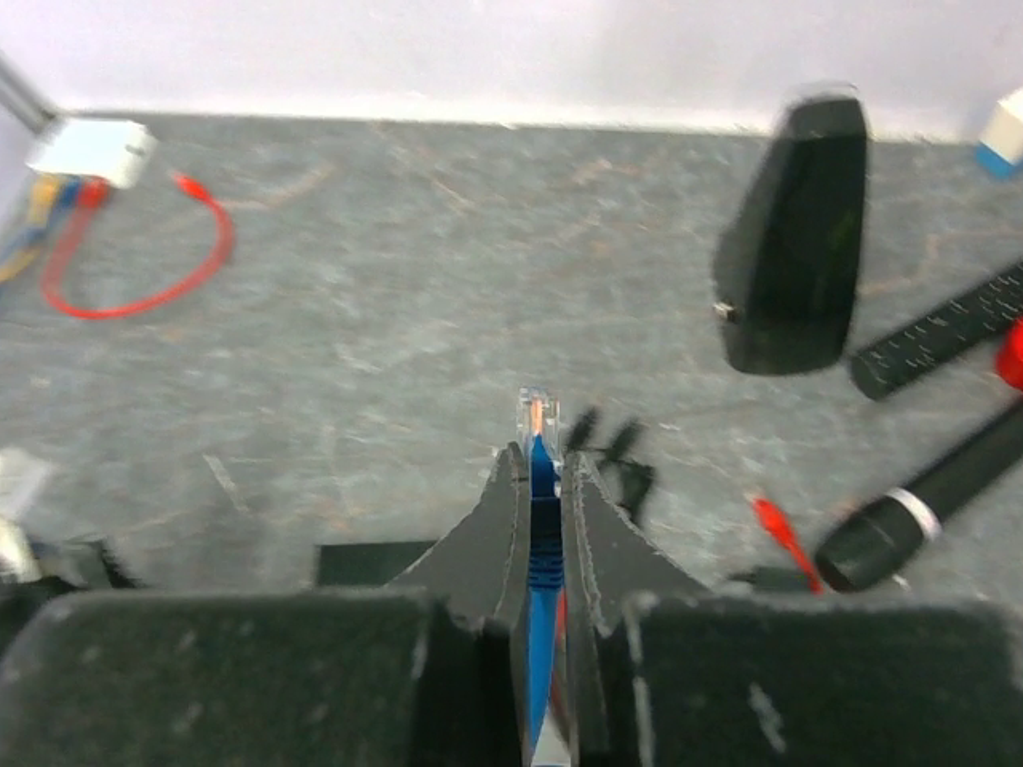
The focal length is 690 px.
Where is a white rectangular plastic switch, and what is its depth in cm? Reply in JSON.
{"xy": [88, 147], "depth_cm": 71.3}
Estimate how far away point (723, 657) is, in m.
0.032
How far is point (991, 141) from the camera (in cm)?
55.3
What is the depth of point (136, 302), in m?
0.638
